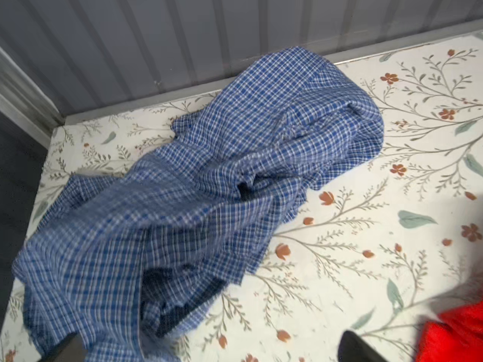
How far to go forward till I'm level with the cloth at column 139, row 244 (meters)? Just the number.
0.099
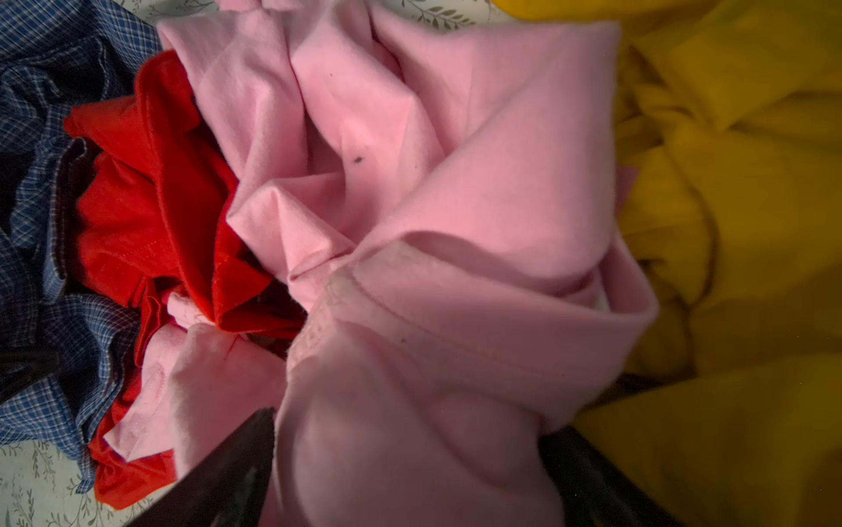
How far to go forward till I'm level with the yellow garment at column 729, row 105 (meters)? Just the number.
0.023
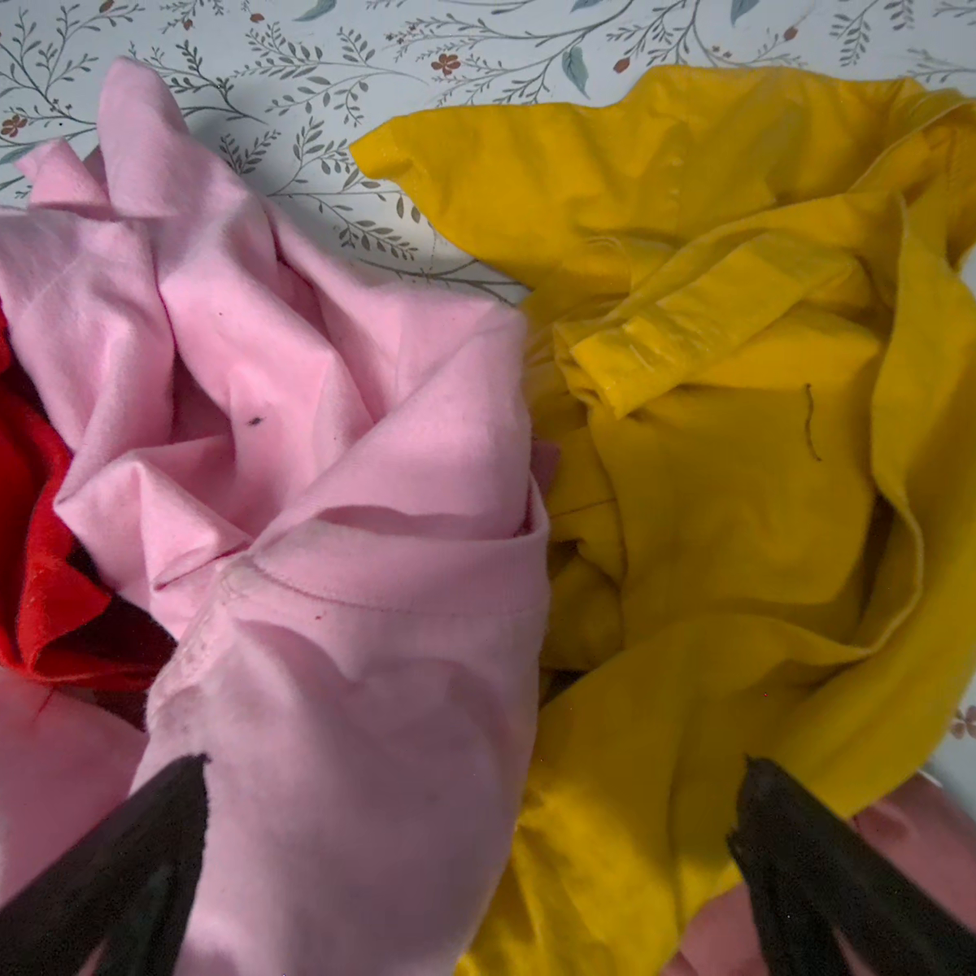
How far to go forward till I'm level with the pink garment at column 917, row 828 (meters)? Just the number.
0.032
